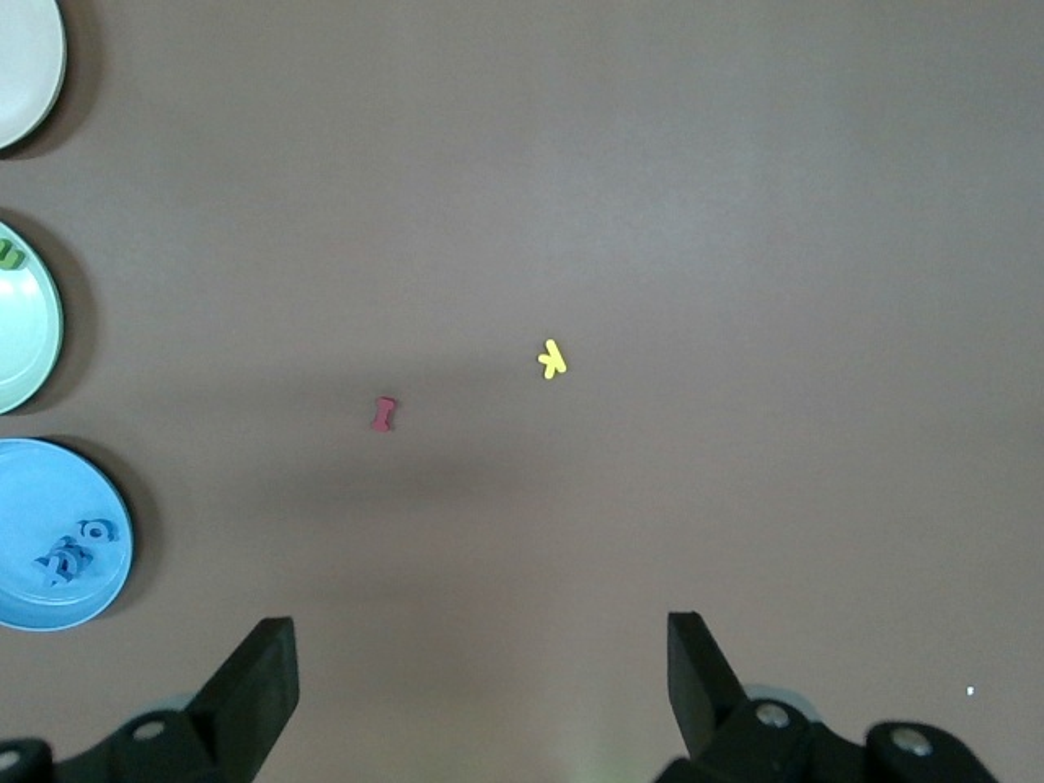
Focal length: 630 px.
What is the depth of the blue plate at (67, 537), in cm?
63.7
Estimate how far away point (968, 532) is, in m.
0.621
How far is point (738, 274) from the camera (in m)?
0.582
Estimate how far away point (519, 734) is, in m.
0.667
